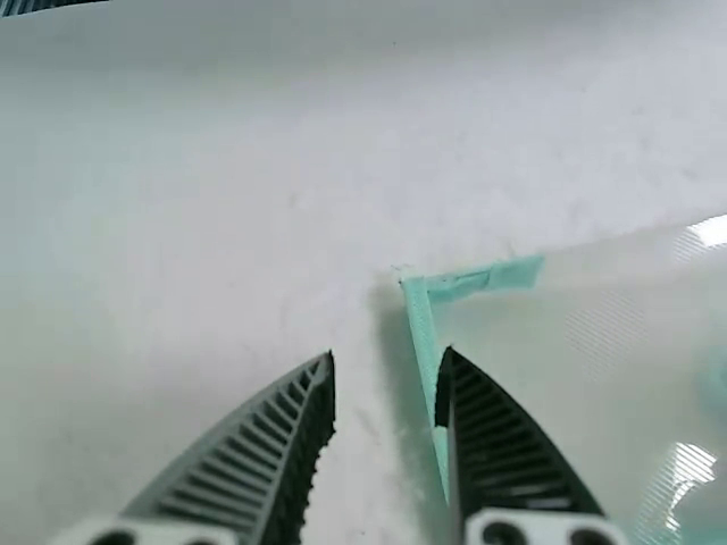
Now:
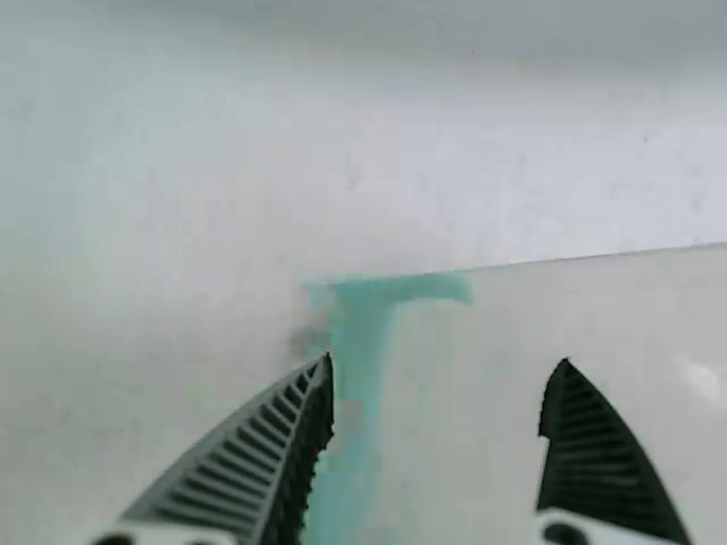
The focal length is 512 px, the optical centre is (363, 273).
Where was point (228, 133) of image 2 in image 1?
[165, 186]
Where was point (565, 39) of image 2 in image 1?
[481, 21]
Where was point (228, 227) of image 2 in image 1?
[179, 279]
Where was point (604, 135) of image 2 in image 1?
[538, 105]
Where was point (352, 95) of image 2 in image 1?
[281, 123]
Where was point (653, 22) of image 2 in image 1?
out of view
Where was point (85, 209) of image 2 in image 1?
[36, 292]
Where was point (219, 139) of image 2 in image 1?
[157, 194]
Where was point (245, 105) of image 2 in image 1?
[178, 155]
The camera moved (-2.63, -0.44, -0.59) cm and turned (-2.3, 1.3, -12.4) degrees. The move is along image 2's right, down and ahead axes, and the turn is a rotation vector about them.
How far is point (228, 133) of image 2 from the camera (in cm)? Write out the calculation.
Same point in image 1: (165, 186)
Lens distortion: small
Without the rotation = (165, 186) rotated by (2.3, -1.3, 12.4) degrees = (176, 121)
Disparity in x = 176 - 228 = -52 px
Pixels from centre = 176 - 363 = -187 px
Depth = (focal length · move right - pixels from centre · move ahead) / disparity = (512 · (-2.63) - (-187) · (-0.59)) / (-52) = (-1346.56 - 110.33) / (-52) = -1456.89 / (-52) = 28.0 cm
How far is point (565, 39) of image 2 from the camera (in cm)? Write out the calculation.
Same point in image 1: (481, 21)
Lens distortion: small
Without the rotation = (481, 21) rotated by (2.3, -1.3, 12.4) degrees = (525, 27)
Disparity in x = 525 - 565 = -40 px
Pixels from centre = 525 - 363 = 162 px
Depth = (focal length · move right - pixels from centre · move ahead) / disparity = (512 · (-2.63) - 162 · (-0.59)) / (-40) = (-1346.56 - (-95.58)) / (-40) = -1250.98 / (-40) = 31.3 cm
